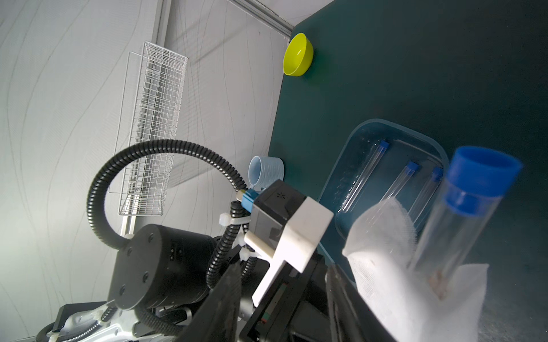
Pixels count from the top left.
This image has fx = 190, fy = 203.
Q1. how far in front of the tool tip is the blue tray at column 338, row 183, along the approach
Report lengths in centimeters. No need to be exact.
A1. 27 centimeters.

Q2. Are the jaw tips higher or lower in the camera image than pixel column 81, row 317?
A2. Higher.

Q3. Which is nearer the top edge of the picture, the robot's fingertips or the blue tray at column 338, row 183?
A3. The blue tray at column 338, row 183.

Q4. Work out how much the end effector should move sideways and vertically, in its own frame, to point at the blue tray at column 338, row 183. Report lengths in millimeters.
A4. Right: 117 millimeters; down: 115 millimeters.

